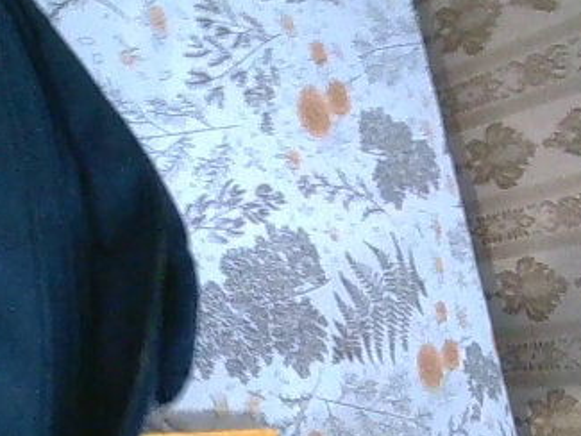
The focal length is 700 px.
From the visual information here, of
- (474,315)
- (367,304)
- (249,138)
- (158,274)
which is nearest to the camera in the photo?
(158,274)

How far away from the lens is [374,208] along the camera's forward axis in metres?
0.595

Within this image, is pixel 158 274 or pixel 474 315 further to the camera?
pixel 474 315

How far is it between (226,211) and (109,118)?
0.168 m

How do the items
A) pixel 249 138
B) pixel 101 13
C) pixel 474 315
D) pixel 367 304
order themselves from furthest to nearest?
pixel 474 315 > pixel 367 304 > pixel 249 138 > pixel 101 13

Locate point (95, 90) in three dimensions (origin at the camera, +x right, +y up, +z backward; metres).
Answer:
(-0.083, 0.055, -0.297)

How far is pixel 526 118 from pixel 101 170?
0.561 metres

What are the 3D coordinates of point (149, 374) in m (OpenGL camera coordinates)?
(-0.053, -0.059, -0.254)

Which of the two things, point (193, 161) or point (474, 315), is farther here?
point (474, 315)

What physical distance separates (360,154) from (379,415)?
0.212 m

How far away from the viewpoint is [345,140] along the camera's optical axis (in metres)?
0.585

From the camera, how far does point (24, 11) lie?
0.970ft

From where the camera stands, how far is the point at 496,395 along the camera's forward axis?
0.697m

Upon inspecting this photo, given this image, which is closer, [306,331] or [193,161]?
[193,161]

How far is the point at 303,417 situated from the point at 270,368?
44 millimetres

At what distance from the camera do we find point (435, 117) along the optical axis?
717mm

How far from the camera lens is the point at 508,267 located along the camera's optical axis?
0.768 m

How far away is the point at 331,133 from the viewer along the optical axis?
0.571 m

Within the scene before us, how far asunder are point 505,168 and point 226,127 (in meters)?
0.388

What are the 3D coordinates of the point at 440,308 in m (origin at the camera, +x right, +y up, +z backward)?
(0.133, -0.082, -0.647)

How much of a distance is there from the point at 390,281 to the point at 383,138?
0.127m

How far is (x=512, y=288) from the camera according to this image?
2.518ft

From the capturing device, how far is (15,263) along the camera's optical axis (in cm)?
22.4
